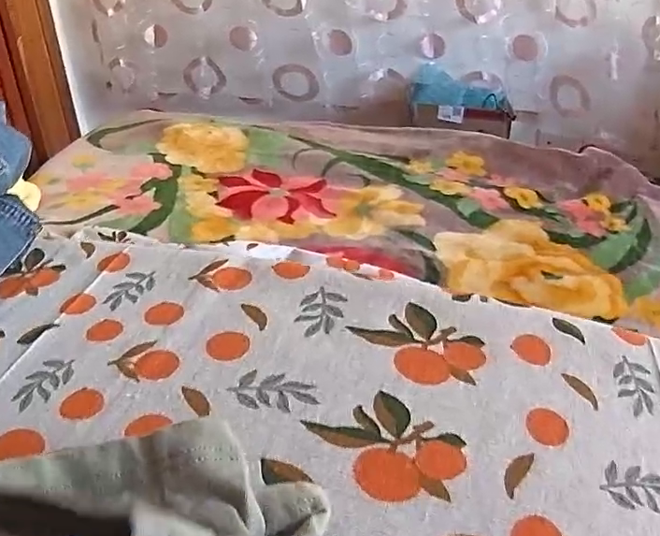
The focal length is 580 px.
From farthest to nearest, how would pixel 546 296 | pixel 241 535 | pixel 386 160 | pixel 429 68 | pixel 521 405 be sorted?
pixel 429 68
pixel 386 160
pixel 546 296
pixel 521 405
pixel 241 535

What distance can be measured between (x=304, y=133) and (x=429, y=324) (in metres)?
1.016

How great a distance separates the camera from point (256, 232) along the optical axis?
88.0 centimetres

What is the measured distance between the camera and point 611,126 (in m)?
1.729

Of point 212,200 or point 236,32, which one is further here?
point 236,32

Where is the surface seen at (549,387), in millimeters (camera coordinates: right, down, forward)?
(101, 48, 246)

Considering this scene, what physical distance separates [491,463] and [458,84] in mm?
1743

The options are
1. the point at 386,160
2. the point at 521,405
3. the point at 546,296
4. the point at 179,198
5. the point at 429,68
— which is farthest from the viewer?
the point at 429,68

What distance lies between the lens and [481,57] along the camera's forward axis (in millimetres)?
1767

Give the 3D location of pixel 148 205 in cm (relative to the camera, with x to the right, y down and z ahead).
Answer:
(-29.2, -11.0, 91.9)

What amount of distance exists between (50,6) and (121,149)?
118.4cm

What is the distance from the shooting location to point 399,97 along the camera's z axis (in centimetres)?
188.3

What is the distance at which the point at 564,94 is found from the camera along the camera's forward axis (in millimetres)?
1739

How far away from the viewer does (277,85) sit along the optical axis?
193.2cm

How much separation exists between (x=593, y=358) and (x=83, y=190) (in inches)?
35.47

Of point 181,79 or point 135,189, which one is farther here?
point 181,79

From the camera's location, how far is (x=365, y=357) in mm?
258

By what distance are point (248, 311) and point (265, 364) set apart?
4.1cm

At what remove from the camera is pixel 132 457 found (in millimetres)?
177

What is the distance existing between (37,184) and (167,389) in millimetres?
884

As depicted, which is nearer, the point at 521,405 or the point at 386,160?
the point at 521,405

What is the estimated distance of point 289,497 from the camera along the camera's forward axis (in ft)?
0.592

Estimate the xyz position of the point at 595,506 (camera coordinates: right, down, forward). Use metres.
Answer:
(0.108, 0.081, 0.193)
